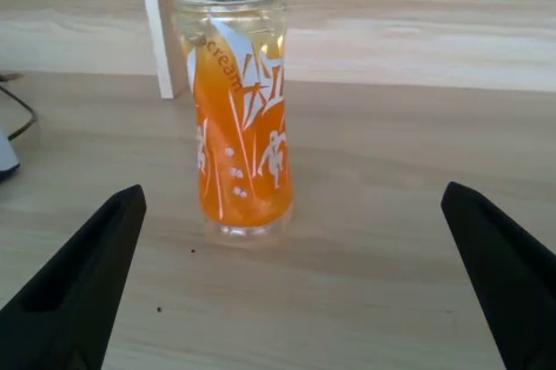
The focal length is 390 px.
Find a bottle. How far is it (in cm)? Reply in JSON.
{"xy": [231, 30], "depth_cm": 19.6}
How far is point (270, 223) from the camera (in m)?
0.28
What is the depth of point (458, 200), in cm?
10.6
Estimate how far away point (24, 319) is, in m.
0.07
